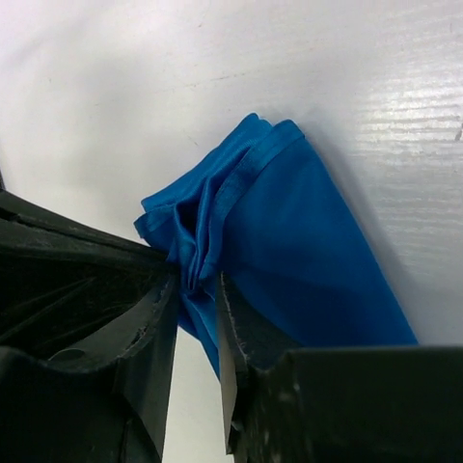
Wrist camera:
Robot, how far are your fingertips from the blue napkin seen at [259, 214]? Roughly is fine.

4cm.

